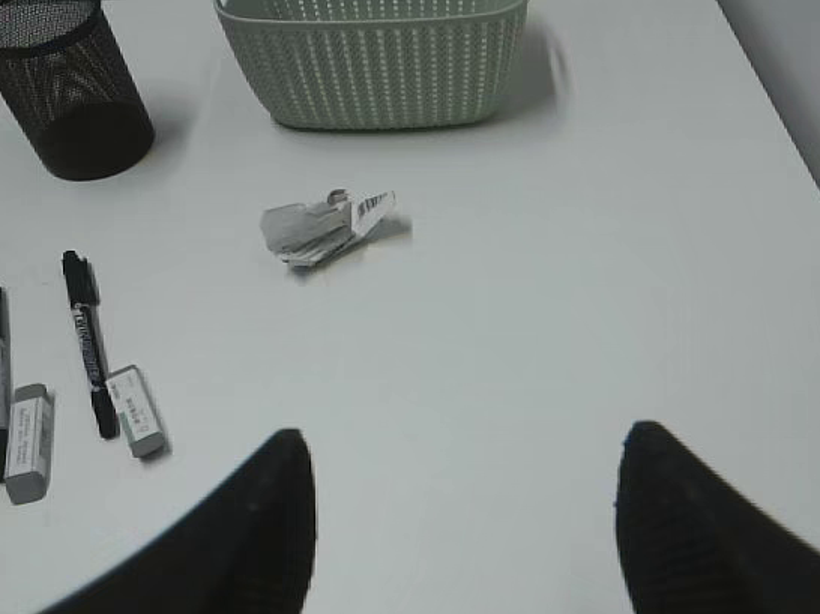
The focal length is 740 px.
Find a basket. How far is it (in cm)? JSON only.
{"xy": [371, 60], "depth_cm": 44.1}
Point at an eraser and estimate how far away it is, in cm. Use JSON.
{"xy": [137, 412], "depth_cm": 36.1}
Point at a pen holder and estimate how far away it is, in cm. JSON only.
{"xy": [69, 89], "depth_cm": 42.8}
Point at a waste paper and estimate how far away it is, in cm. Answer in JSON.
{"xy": [326, 227], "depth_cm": 42.4}
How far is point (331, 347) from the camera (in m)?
0.396
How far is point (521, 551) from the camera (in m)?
0.328
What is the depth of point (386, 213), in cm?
45.2
